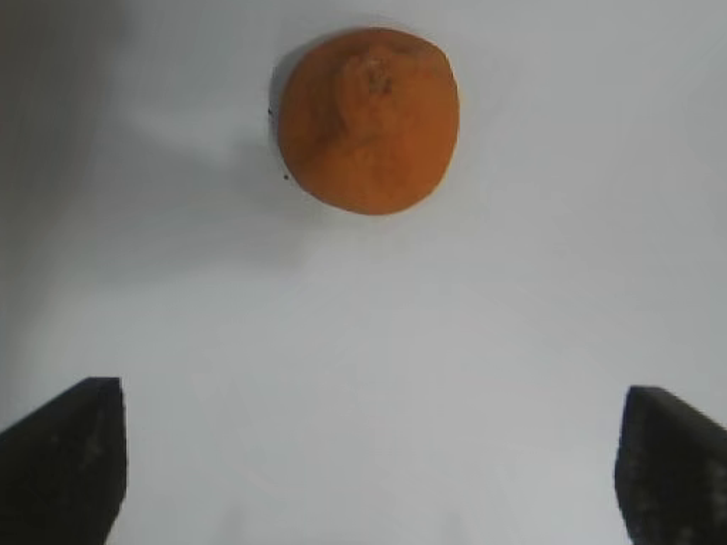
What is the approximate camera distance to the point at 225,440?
0.34 meters

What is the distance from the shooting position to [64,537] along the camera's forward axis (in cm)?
10.2

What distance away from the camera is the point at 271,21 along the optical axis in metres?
0.36

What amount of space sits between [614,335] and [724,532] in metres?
0.26

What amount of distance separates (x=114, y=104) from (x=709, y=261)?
29.6 cm

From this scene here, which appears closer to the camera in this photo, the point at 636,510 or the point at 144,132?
the point at 636,510

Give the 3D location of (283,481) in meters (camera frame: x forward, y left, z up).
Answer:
(0.340, 0.037, -0.096)

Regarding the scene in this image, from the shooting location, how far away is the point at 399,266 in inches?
13.67

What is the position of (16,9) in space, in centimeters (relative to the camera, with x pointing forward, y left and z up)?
(36.7, 17.4, 13.3)

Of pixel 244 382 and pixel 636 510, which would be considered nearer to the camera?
pixel 636 510

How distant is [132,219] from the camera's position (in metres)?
0.35

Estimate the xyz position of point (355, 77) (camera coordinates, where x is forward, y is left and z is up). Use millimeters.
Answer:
(291, 3, 79)

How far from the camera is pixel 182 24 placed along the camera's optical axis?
363 millimetres

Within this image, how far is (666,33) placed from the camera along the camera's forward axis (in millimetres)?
355

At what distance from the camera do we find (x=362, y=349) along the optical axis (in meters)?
0.34

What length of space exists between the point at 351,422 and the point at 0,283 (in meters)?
0.18

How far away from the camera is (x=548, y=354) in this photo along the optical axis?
341 millimetres

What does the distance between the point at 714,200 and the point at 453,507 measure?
0.622 feet

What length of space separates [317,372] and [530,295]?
10.7 centimetres

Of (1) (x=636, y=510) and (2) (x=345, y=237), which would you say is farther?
(2) (x=345, y=237)
